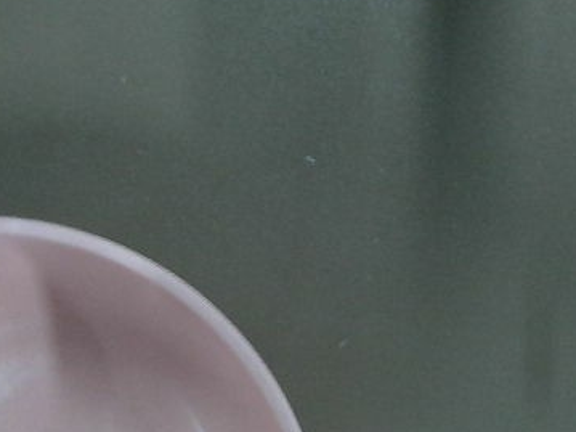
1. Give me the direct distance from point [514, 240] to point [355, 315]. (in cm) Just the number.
4.8
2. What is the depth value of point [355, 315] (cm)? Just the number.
19.9
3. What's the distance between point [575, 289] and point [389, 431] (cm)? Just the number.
6.3
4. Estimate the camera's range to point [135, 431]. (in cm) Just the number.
19.7
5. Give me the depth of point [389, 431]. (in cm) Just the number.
19.8
